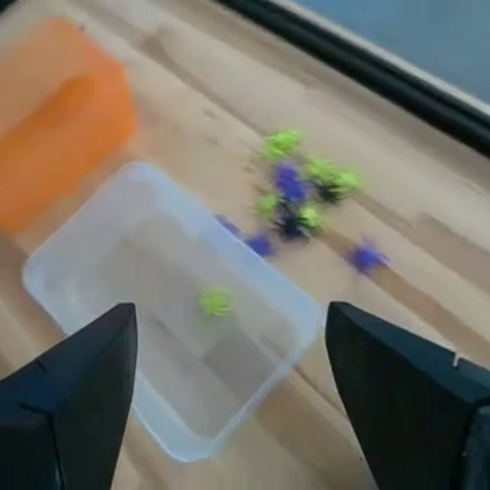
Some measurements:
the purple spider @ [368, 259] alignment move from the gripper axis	right: 12 centimeters, then down: 7 centimeters
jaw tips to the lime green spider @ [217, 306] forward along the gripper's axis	21 centimeters
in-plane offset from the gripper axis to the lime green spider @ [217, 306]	right: 1 centimeter, down: 11 centimeters
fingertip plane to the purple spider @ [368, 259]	22 centimeters
